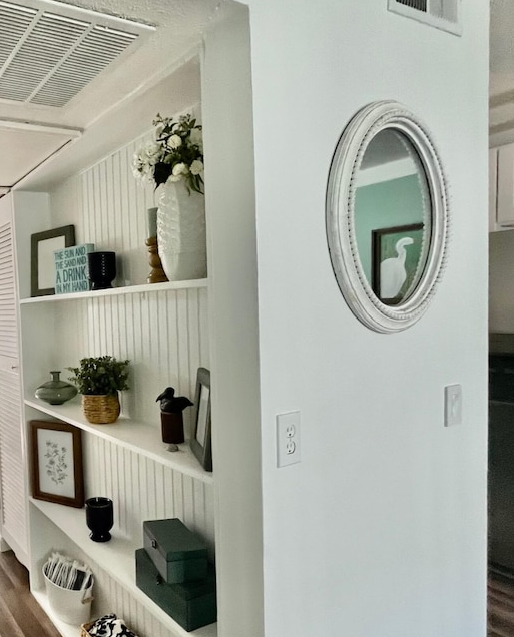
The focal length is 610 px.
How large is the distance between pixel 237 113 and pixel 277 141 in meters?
0.10

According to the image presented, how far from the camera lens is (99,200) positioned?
8.49ft

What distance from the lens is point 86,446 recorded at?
287 cm

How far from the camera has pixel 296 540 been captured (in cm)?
136

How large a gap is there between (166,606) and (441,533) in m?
0.83

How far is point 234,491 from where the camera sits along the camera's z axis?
4.48 ft

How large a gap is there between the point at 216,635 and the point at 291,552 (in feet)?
1.63

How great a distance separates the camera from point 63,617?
9.13 ft

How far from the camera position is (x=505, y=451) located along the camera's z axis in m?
3.11

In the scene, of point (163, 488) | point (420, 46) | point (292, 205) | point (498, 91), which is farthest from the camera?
point (498, 91)

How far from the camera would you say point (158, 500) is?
87.9 inches

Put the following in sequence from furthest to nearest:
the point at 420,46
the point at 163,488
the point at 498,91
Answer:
1. the point at 498,91
2. the point at 163,488
3. the point at 420,46

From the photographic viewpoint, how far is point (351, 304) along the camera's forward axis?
4.77 ft

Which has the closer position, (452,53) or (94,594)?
(452,53)

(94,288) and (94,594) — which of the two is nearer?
(94,288)

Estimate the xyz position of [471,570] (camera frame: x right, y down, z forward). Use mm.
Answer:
(635, 747, 1782)

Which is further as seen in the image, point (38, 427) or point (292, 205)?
point (38, 427)

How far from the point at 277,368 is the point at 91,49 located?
98 centimetres

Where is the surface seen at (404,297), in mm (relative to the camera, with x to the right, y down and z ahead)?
(382, -53, 1573)

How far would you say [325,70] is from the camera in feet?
4.59

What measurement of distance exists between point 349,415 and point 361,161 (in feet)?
2.00

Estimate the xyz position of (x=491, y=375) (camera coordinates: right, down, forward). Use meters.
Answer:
(1.23, 0.30, 3.19)

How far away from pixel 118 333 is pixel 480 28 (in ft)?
5.56
